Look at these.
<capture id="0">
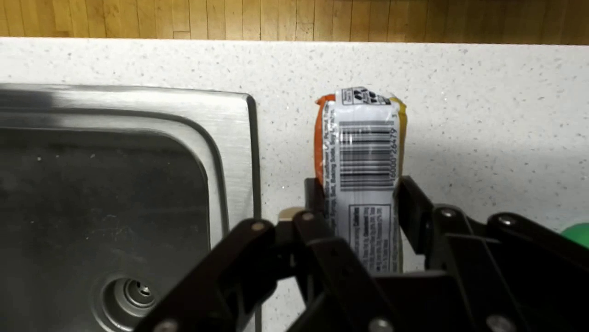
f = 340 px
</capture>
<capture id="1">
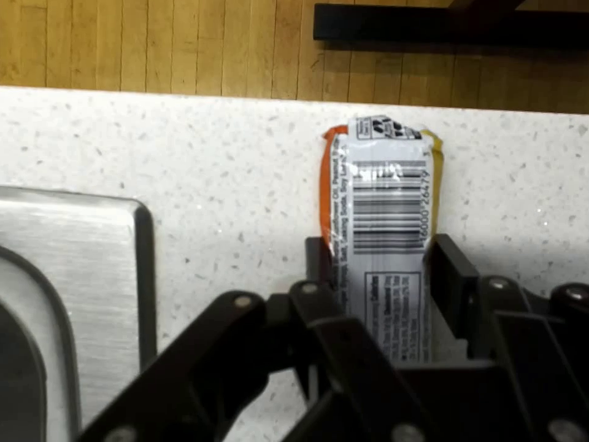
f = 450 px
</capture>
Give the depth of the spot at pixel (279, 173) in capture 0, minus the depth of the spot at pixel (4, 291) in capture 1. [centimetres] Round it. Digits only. 11
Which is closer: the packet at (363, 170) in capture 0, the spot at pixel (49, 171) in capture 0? packet at (363, 170) in capture 0
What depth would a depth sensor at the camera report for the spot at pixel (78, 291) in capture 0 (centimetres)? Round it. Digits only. 35
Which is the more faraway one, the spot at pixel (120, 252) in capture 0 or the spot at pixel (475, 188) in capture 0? spot at pixel (120, 252) in capture 0
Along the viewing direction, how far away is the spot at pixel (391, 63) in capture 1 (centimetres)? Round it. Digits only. 101
